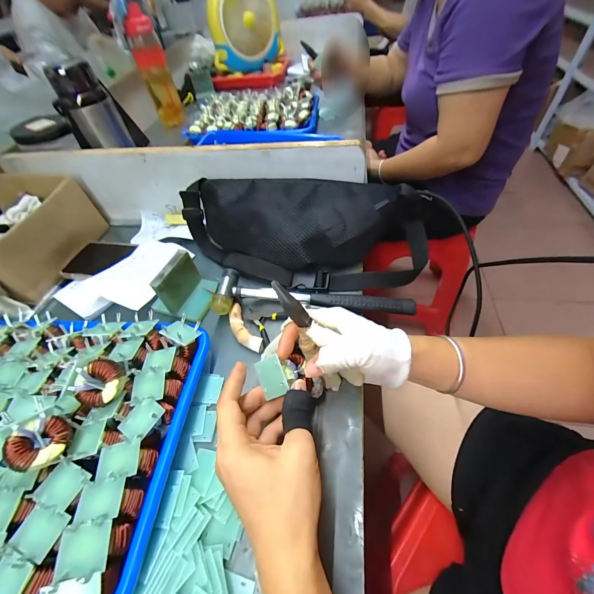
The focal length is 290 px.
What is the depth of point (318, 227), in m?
0.37
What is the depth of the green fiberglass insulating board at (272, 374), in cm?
25.8
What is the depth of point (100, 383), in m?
0.26
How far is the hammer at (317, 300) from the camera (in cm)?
36.3
